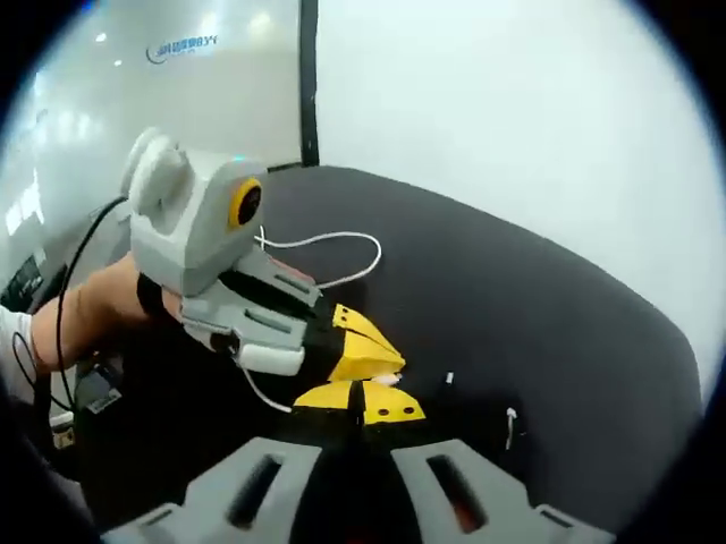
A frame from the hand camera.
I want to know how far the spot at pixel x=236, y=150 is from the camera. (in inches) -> 25.8 in
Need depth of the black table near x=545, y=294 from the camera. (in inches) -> 8.2 in
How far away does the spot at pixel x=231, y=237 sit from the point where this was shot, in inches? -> 4.3 in
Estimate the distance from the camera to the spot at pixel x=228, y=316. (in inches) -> 4.0 in
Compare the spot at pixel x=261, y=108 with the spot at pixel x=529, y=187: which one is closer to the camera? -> The spot at pixel x=529, y=187
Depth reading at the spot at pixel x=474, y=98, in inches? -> 13.1 in
